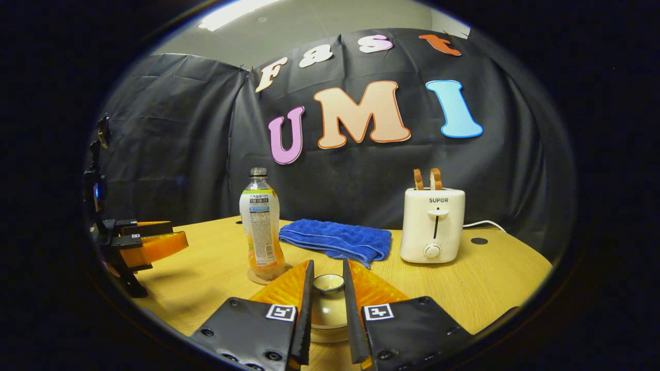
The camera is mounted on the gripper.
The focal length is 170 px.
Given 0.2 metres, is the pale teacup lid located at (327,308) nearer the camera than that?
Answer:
yes
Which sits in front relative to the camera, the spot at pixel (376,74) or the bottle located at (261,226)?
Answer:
the bottle located at (261,226)
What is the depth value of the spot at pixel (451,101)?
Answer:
roughly 0.429 metres
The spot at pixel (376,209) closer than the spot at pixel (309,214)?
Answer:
yes
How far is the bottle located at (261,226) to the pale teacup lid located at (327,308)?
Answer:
roughly 0.193 metres
